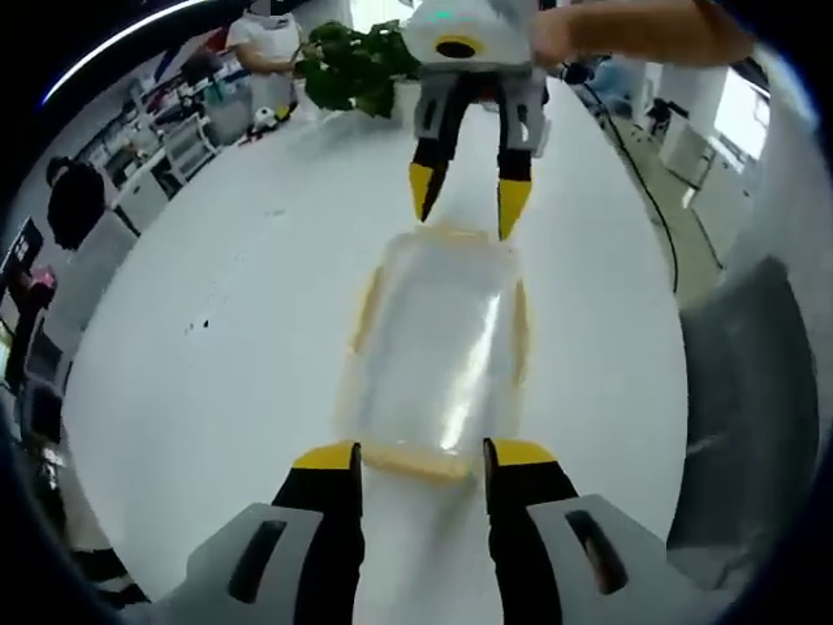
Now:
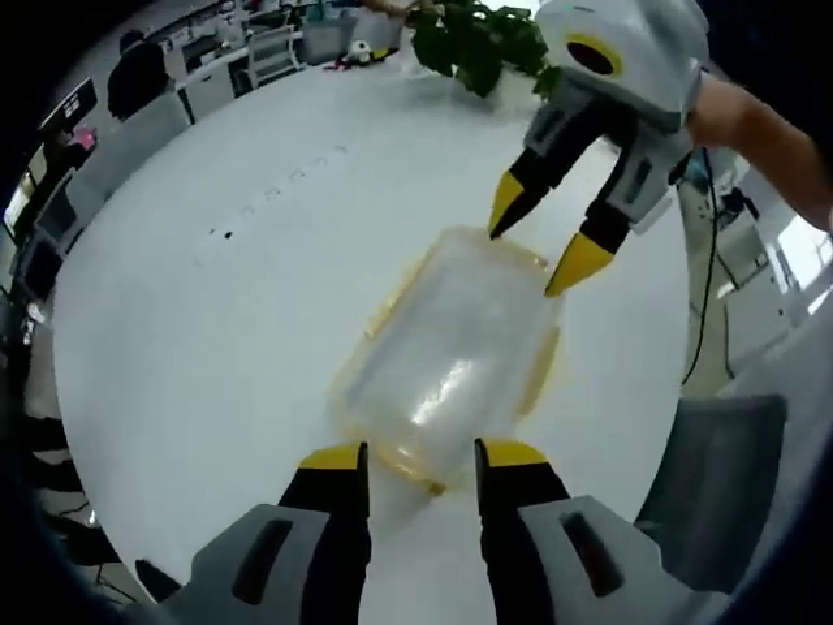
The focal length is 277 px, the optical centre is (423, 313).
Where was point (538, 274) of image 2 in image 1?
[485, 245]
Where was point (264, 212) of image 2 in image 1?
[230, 290]
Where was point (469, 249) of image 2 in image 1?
[418, 251]
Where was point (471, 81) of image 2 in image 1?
[372, 106]
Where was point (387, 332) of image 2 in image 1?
[372, 352]
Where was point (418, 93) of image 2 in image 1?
[330, 136]
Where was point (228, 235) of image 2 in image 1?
[206, 323]
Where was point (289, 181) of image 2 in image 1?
[242, 256]
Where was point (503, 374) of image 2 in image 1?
[492, 347]
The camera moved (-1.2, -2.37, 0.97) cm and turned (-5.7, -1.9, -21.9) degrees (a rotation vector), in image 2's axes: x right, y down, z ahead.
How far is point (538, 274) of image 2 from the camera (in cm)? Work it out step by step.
Same point in image 1: (485, 245)
Lens distortion: too large to triangulate
Depth by eye ≈ 28.0 cm
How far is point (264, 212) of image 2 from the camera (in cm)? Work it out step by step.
Same point in image 1: (230, 290)
Lens distortion: too large to triangulate
Depth by eye ≈ 28.3 cm
